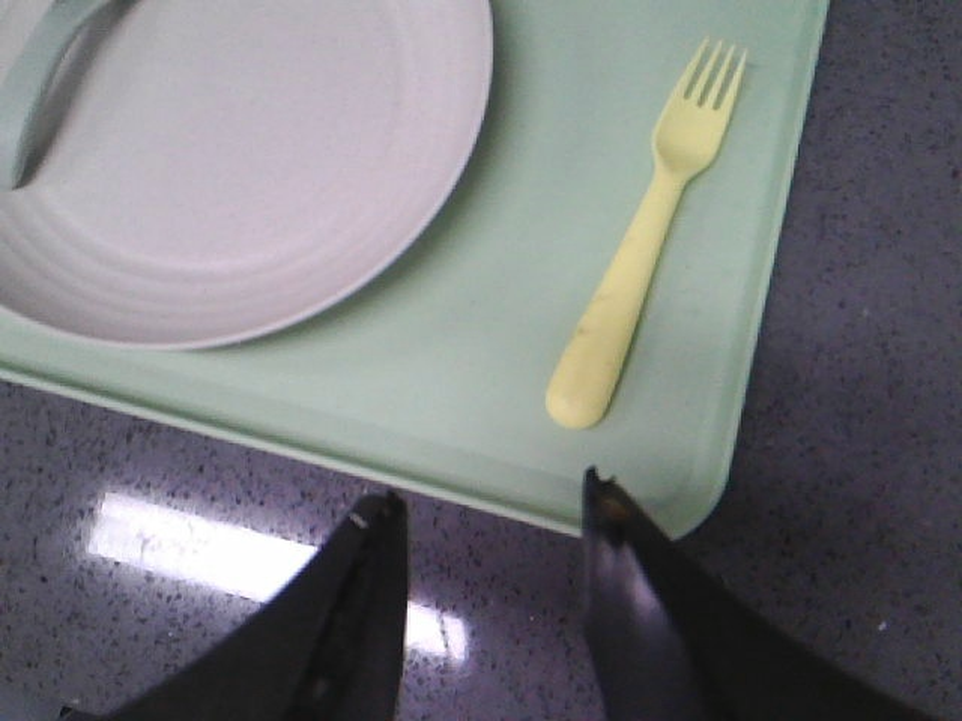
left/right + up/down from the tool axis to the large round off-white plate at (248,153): 9.4 centimetres left, 3.8 centimetres up
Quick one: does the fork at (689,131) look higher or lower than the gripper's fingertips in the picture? higher
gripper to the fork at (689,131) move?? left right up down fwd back 7.9 centimetres right, 4.6 centimetres up, 20.4 centimetres forward
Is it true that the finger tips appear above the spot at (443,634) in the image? yes
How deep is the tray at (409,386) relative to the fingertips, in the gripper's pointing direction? 15.4 centimetres
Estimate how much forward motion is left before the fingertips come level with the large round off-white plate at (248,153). 20.1 centimetres
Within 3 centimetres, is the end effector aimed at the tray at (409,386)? no
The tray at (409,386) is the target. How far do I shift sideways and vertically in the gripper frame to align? 2.9 centimetres left, 4.1 centimetres down
